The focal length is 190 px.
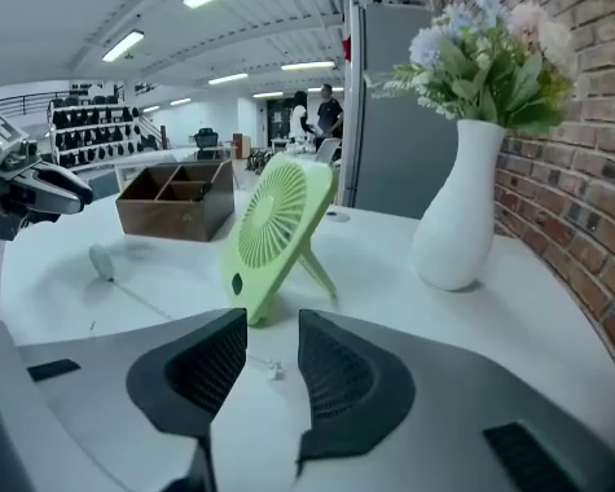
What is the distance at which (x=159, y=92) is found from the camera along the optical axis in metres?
2.841

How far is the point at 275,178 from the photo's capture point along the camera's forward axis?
20.6 centimetres

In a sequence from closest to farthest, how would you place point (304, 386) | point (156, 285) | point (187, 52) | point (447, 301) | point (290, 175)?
1. point (304, 386)
2. point (290, 175)
3. point (156, 285)
4. point (447, 301)
5. point (187, 52)

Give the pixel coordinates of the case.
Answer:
(101, 263)

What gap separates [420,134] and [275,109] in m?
4.226

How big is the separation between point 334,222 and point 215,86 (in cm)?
483.7

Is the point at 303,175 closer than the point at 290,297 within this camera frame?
Yes

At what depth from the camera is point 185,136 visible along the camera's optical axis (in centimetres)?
350.2

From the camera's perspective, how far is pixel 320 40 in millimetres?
2446

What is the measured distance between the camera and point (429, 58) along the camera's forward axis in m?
0.137

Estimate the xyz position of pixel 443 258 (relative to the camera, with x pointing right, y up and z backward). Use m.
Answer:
(0.168, -0.019, -0.229)

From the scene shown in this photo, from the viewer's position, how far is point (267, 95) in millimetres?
3557

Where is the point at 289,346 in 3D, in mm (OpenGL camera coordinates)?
(-14, -92, -173)

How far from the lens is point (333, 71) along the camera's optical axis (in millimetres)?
3300

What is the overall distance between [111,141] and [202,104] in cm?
220.2

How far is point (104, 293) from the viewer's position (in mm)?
172

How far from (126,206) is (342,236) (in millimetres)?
404

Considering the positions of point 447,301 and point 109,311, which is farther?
point 447,301
